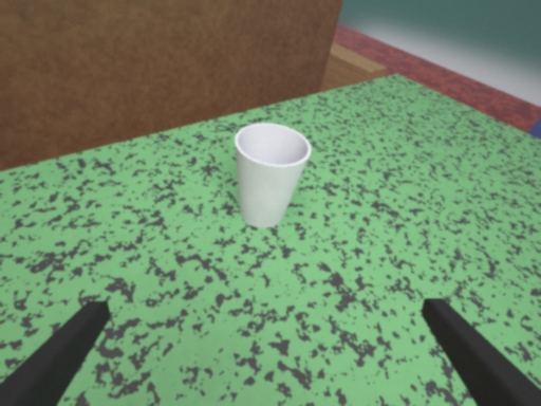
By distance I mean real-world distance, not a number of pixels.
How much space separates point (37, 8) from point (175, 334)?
0.61 metres

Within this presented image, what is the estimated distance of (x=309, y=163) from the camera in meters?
0.51

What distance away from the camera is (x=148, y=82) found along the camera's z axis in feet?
2.38

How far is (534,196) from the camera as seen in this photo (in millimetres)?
531

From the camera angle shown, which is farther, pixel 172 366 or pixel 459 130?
pixel 459 130

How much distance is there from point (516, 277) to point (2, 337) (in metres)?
0.56

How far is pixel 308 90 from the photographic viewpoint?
1117 millimetres

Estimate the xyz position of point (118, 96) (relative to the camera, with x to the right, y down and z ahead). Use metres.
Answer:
(-0.349, -0.245, 0.701)

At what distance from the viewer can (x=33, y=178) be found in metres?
0.40

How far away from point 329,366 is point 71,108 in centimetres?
70.4

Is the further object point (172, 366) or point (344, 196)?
point (344, 196)

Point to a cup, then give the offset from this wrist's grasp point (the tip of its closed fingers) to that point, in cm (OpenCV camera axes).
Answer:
(265, 180), offset (-0.4, -6.0, 21.6)

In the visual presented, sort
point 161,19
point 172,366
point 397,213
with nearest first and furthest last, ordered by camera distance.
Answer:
point 172,366 → point 397,213 → point 161,19

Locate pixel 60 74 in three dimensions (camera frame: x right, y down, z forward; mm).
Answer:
(-416, -255, 604)

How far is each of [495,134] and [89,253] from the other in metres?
0.82

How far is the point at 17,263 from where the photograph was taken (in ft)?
1.01

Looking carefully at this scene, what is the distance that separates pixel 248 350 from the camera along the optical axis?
0.28 meters

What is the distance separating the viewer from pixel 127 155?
1.489 ft
